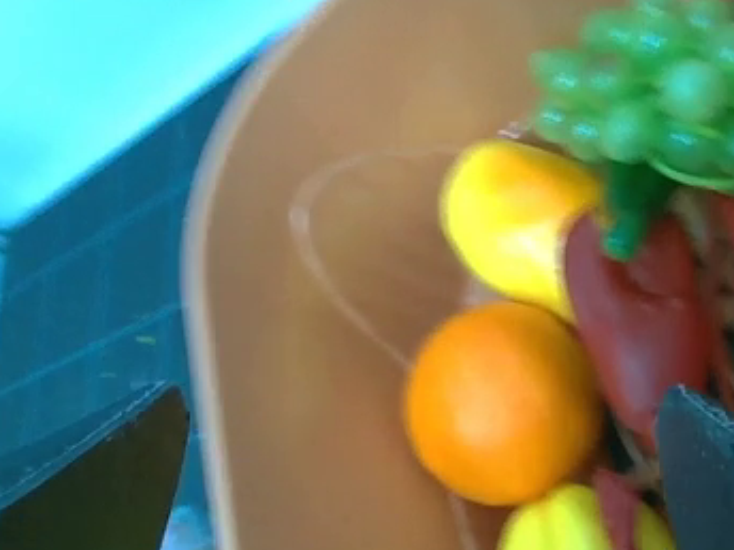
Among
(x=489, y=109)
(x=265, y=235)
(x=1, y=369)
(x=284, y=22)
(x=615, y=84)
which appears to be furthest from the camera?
(x=1, y=369)

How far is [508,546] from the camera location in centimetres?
28.6

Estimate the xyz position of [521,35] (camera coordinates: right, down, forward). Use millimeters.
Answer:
(61, -95, 329)

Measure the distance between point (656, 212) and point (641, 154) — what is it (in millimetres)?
29

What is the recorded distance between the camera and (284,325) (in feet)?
1.03

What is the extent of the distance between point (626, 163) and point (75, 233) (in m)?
0.64

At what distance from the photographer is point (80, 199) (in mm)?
818

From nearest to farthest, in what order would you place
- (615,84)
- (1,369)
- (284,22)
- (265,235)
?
1. (615,84)
2. (265,235)
3. (284,22)
4. (1,369)

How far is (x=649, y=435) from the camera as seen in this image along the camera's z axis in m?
0.26

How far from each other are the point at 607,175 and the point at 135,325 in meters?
0.48

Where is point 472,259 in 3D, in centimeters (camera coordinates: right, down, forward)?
(4.3, -0.6, 33.4)

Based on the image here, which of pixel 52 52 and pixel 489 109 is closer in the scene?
pixel 489 109

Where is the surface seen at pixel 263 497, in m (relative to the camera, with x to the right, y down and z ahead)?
(-0.032, 0.071, 0.265)

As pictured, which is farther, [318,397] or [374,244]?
[374,244]

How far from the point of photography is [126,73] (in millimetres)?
725

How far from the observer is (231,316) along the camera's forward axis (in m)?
0.30

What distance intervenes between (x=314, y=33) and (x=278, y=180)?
0.06m

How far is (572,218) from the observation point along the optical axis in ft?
1.00

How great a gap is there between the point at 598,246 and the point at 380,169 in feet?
0.35

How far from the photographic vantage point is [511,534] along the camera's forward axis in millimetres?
290

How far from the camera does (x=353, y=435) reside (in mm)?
307

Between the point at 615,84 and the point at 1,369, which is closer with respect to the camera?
the point at 615,84

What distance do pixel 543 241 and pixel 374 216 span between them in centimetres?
8.2
